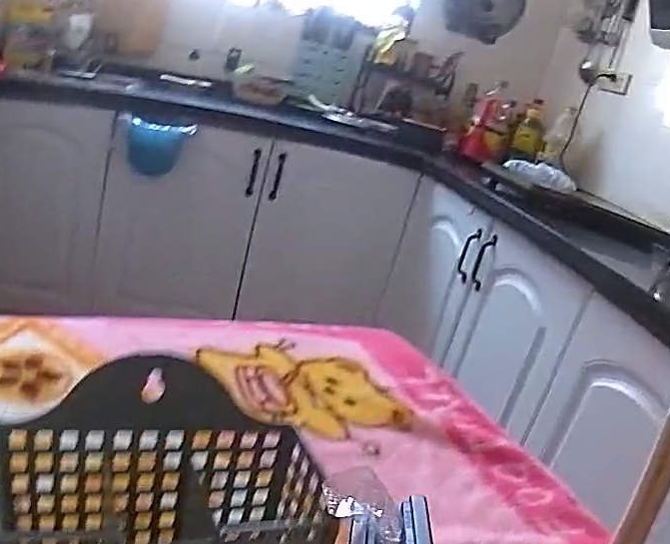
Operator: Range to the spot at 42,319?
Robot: 63 cm
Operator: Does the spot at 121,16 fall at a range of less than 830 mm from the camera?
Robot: nope
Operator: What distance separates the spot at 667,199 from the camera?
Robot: 149 cm
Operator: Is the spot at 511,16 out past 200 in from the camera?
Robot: nope
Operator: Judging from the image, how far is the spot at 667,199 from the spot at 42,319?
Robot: 151 cm
